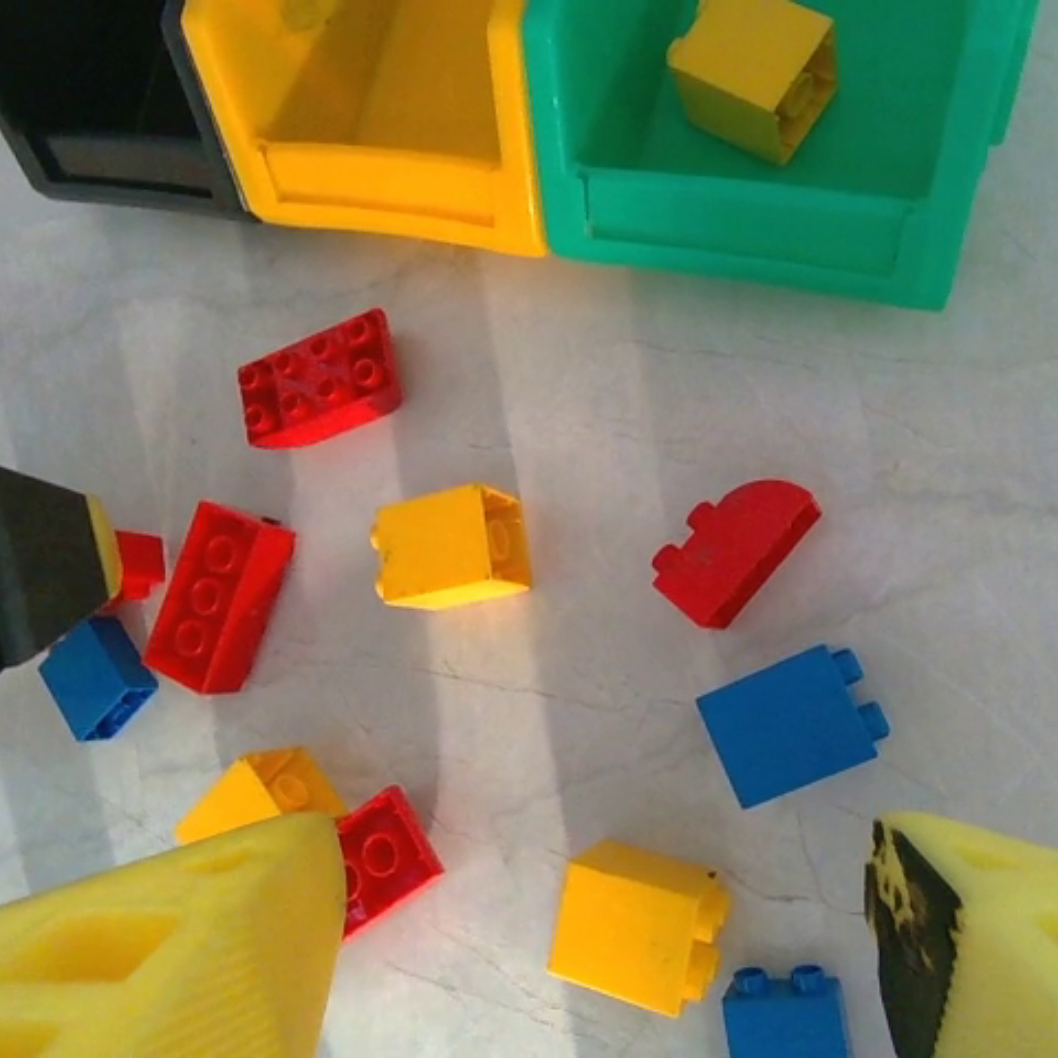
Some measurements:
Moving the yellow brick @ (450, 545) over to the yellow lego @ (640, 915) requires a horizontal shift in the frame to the right.
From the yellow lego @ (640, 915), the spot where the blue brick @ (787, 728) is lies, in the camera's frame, 3.8 cm right, 5.3 cm up and 0.6 cm back.
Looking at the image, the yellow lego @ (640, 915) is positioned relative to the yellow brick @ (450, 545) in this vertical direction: down.
